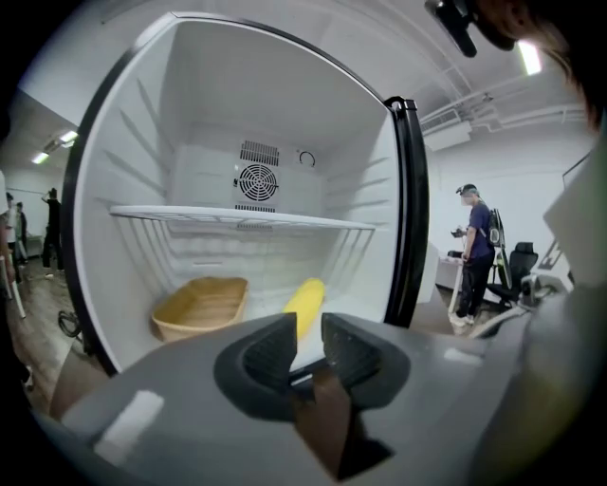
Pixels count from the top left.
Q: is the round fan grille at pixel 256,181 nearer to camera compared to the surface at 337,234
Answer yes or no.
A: yes
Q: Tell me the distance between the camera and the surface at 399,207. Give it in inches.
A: 8.7 in
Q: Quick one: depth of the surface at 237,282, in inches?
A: 10.6 in
